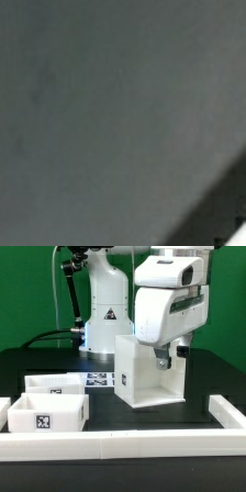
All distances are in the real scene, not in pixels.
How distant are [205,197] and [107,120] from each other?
51 millimetres

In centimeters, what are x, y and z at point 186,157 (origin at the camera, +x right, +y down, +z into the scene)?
(2.9, 0.9, 19.4)

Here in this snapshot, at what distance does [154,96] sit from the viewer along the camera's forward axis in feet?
0.610

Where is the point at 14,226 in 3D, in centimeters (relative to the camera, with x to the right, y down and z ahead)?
(-4.9, 2.6, 18.9)

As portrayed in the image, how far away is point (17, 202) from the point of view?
0.187m

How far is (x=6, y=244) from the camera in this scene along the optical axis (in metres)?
0.190

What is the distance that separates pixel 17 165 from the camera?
18.3cm

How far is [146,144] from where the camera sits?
190 mm

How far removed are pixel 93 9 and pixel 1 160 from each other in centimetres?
5.5

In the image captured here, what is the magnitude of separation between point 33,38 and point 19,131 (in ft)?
0.080

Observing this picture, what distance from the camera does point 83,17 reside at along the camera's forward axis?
174 mm

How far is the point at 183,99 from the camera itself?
18.8 centimetres

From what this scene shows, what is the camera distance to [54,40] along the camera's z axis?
0.573 ft

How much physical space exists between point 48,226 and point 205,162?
0.073 metres

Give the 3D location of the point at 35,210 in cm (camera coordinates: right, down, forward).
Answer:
(-3.9, 2.2, 18.9)

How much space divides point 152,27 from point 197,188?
1.92 inches

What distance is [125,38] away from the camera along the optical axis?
0.179 metres
